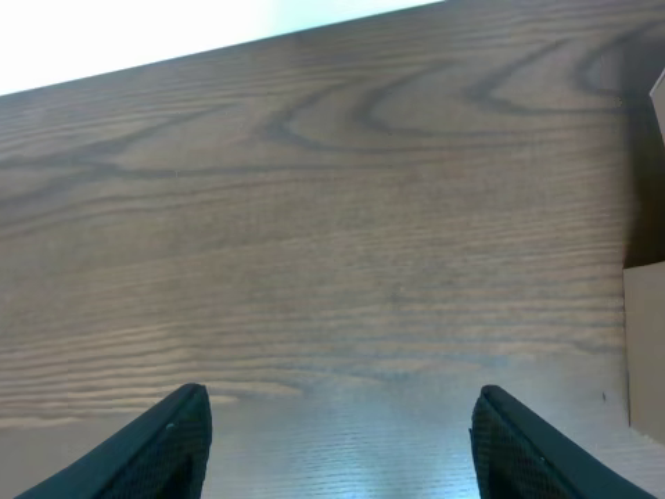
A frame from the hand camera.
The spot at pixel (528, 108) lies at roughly 41 centimeters from the camera.
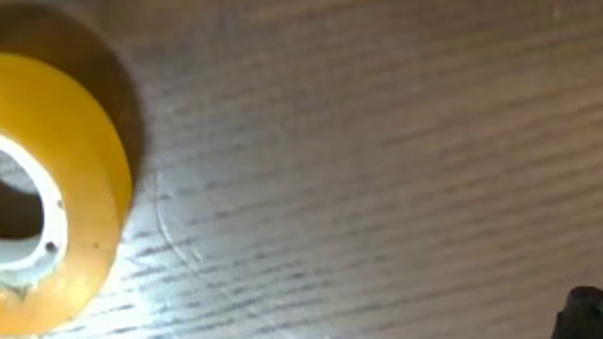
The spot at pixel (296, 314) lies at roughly 16 centimeters from the camera.
